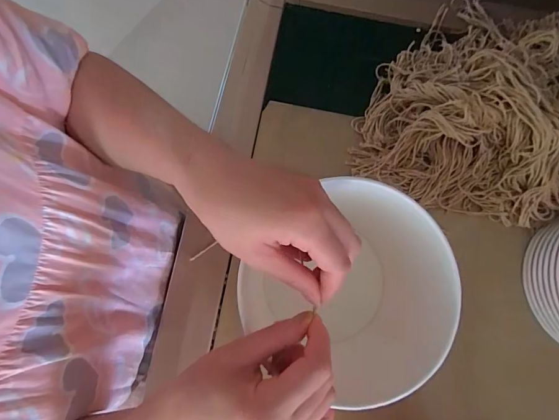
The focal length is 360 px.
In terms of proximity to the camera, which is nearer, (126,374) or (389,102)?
(126,374)

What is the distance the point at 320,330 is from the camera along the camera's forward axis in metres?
0.235

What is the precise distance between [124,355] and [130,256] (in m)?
0.099

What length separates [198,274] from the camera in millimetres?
399

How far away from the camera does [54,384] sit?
272 millimetres

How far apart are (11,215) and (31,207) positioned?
0.047 feet

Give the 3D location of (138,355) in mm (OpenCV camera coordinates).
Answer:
(-147, 151, 373)

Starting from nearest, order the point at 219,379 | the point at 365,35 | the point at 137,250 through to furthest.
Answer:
the point at 219,379
the point at 137,250
the point at 365,35

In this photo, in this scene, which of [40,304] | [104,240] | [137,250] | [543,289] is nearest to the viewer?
[40,304]

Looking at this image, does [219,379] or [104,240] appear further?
[104,240]

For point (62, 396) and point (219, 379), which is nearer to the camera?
point (219, 379)

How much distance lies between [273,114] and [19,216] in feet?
0.913

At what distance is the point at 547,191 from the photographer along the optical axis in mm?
369

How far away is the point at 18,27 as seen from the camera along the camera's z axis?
23.7cm

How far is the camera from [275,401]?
203mm

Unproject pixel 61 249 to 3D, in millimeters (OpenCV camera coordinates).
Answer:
(-162, 29, 265)

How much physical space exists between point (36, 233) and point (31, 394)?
11.4 cm

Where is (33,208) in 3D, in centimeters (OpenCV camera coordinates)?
(-16.5, -0.1, 23.9)

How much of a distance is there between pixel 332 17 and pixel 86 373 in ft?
1.550

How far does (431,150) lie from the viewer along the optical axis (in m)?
0.380

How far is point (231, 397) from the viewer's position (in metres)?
0.207

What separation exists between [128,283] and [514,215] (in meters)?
0.421

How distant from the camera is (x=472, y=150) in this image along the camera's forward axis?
1.267ft
